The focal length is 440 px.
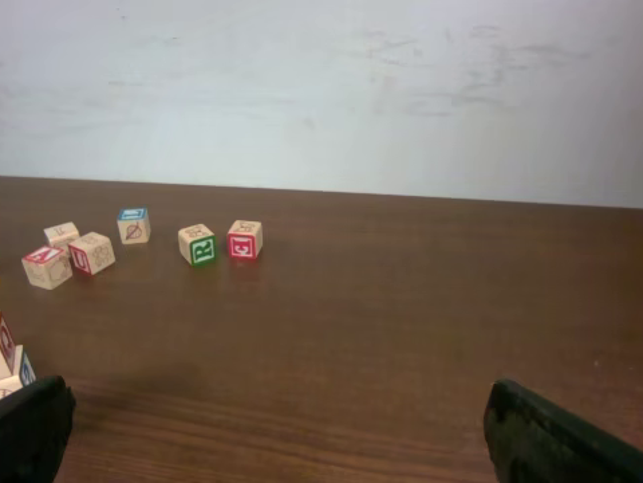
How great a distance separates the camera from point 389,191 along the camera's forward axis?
24.48 inches

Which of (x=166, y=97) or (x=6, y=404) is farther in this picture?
(x=166, y=97)

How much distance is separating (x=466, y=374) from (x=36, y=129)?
0.663 meters

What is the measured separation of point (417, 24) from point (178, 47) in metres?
0.296

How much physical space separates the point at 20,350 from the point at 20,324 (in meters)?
0.140

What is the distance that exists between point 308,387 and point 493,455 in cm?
23.0

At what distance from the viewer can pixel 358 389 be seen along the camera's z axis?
31.4 centimetres

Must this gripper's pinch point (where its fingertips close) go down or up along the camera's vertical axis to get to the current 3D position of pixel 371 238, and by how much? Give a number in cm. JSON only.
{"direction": "up", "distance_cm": 3.8}

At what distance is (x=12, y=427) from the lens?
0.070 meters

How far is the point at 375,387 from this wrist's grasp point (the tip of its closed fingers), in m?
0.239

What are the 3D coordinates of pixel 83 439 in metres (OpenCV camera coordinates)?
(-0.152, 0.127, 0.263)

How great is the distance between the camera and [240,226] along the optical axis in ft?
1.509

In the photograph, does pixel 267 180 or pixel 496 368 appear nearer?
pixel 496 368

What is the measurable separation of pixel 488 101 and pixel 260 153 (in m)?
0.298

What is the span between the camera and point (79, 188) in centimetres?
61.9

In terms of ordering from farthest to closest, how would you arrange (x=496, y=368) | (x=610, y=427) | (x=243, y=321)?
(x=243, y=321), (x=496, y=368), (x=610, y=427)

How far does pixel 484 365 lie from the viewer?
0.342m

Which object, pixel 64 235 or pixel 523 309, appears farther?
pixel 64 235

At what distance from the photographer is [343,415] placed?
29.5 cm

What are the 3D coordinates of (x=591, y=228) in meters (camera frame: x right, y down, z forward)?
(0.320, -0.015, 0.551)

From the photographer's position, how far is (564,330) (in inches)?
15.09

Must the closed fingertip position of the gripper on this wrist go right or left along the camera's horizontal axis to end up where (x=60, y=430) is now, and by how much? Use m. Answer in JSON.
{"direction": "left", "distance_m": 0.044}

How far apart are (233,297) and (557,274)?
0.323m

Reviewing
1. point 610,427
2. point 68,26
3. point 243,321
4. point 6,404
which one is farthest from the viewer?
point 68,26

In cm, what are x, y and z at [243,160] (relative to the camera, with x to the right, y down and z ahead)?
(-11.3, -11.6, 61.6)

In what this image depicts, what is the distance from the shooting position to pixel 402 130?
57.7 centimetres

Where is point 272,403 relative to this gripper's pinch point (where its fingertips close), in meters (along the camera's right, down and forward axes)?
(-0.024, 0.077, 0.204)
